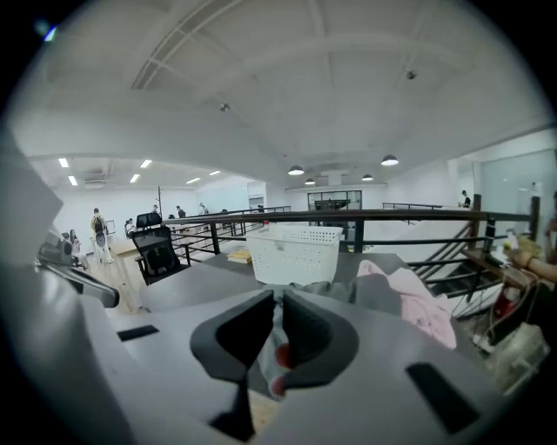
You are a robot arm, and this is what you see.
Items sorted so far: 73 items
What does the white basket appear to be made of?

Perforated plastic

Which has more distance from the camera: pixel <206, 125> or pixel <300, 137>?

Pixel <300, 137> is more distant.

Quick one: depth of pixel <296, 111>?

Depth: 9.0 ft.

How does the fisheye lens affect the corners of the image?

The corners of the image are darkened to black.

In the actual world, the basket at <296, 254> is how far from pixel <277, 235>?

That's roughly 1.0 ft.

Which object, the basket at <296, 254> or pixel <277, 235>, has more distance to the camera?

Pixel <277, 235> is the more distant one.

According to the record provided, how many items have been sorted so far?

A total of 73 items have been sorted so far.

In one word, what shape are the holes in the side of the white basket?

Round

